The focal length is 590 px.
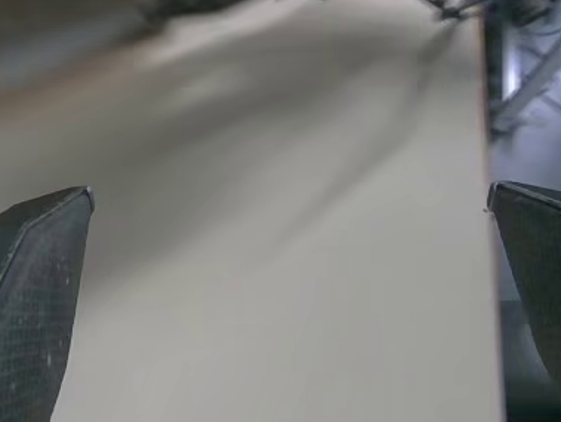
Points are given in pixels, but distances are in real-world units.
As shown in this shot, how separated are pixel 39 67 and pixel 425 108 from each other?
230 mm

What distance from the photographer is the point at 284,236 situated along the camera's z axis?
0.293m

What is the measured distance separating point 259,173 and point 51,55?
0.123m

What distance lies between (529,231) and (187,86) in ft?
0.851

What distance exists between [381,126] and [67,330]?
0.287m

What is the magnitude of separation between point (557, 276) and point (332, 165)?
241mm

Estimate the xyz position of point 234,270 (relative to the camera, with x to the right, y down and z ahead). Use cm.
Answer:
(-2.2, 2.7, 27.5)

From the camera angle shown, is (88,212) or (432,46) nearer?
(88,212)

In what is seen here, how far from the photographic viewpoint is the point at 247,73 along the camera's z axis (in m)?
0.343

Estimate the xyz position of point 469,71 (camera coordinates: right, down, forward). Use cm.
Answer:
(12.8, -9.5, 40.1)

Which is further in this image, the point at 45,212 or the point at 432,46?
the point at 432,46

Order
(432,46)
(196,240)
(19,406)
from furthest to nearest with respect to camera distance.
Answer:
(432,46) > (196,240) > (19,406)

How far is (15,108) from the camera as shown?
0.288m

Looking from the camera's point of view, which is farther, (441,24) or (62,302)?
(441,24)

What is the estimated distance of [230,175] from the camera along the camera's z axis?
0.991 ft

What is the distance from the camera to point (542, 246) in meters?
0.091

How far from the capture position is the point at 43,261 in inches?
3.00

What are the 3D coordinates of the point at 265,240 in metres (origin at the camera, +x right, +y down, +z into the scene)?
(-0.008, 0.014, 0.288)

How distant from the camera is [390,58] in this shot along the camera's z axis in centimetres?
38.4

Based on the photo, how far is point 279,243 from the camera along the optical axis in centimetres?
28.9

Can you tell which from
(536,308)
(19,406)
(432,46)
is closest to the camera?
(19,406)

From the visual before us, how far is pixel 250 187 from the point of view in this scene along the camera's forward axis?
0.302 meters

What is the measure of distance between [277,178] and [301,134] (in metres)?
0.036
